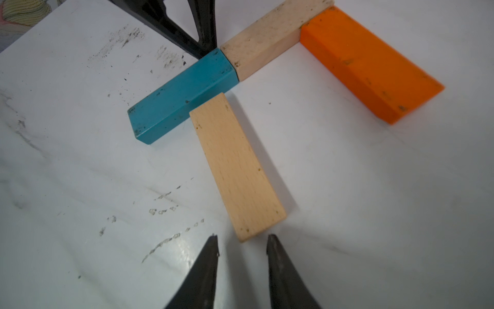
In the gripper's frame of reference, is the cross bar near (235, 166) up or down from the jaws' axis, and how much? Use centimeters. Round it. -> up by 3
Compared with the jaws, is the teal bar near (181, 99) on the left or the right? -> left
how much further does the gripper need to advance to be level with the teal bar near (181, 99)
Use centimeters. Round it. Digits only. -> 7
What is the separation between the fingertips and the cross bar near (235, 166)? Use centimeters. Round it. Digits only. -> 4
